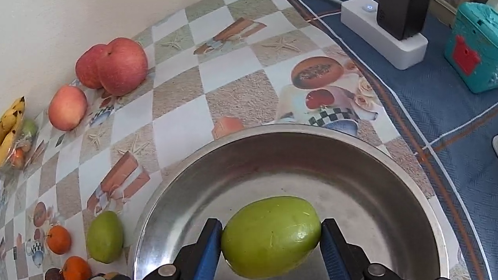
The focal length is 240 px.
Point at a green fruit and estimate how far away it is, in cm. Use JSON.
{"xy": [270, 235], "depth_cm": 9.7}
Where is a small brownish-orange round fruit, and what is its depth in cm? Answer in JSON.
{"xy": [76, 271], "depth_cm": 16.7}
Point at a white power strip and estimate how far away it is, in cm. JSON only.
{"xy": [358, 17], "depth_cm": 22.8}
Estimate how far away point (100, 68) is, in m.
0.239
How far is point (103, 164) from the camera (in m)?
0.233
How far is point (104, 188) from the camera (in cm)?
22.2
